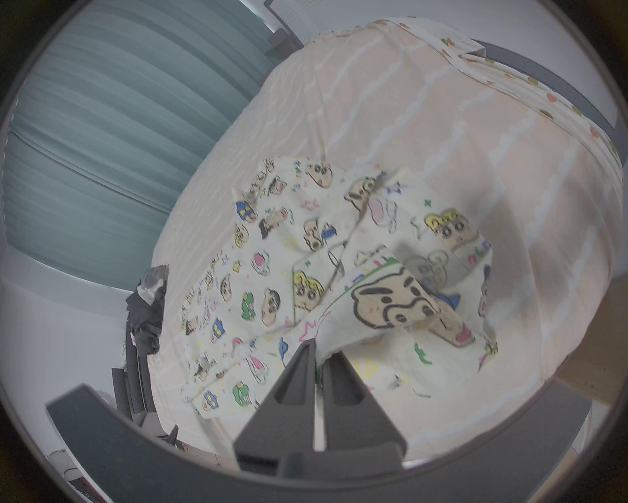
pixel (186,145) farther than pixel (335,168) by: 787 mm.
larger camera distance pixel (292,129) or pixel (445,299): Pixel (292,129).
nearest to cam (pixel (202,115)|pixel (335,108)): Pixel (335,108).
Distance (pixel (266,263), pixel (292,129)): 309 mm.
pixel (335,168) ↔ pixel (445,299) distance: 201 mm.
